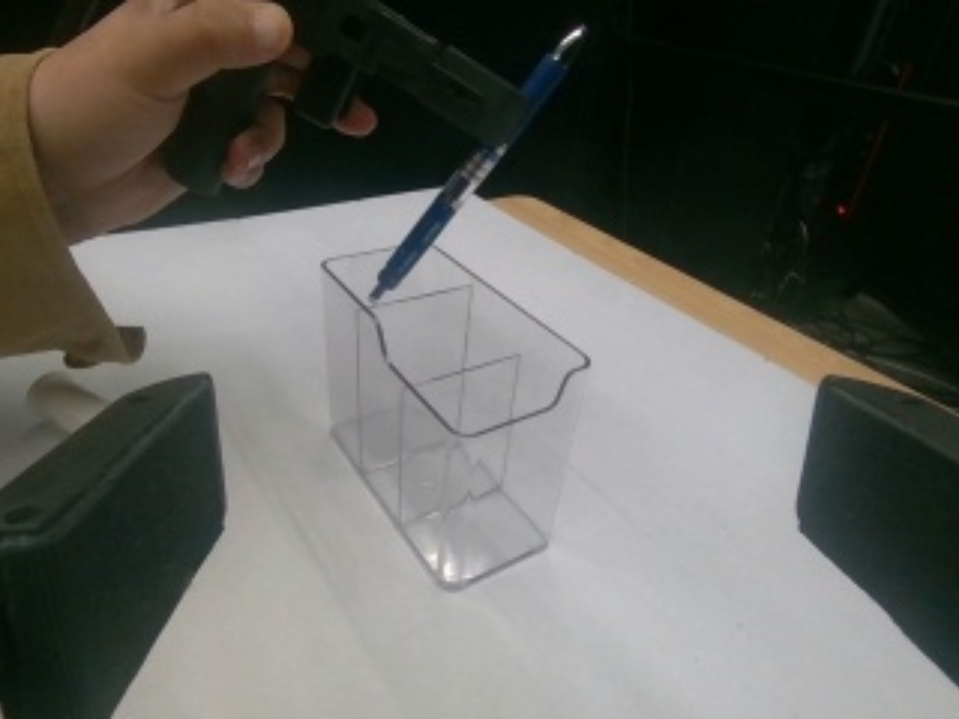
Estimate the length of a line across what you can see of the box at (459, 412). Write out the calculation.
True span ≈ 14.8 cm
Opposite edges: (453, 262), (467, 582)
Span in pixels = √((467 - 453)² + (582 - 262)²) = 320 px
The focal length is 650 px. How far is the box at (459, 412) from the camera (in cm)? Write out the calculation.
Distance = focal length × true span / span in pixels = 650 × 14.8 / 320 = 30.1 cm
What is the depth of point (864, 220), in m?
1.99
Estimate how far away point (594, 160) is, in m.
1.57
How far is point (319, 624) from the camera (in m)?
0.26
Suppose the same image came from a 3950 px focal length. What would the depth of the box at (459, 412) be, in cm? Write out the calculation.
Distance = focal length × true span / span in pixels = 3950 × 14.8 / 320 = 182.7 cm
